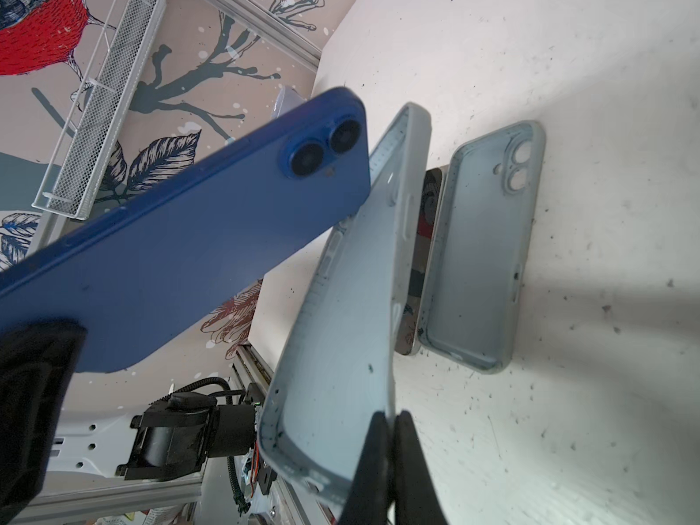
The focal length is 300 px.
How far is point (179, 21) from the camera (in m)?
0.66
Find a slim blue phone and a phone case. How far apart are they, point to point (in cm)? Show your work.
Slim blue phone: at (153, 264), depth ≈ 10.4 cm
Phone case: at (482, 225), depth ≈ 20.8 cm
Offset in the image plane ≈ 14.9 cm
Depth offset = 20.8 - 10.4 = 10.4 cm
Distance = sqrt(offset in the image plane^2 + depth offset^2) = sqrt(14.9^2 + 10.4^2) = 18.2 cm
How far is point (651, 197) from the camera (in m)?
0.14
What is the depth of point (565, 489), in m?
0.14
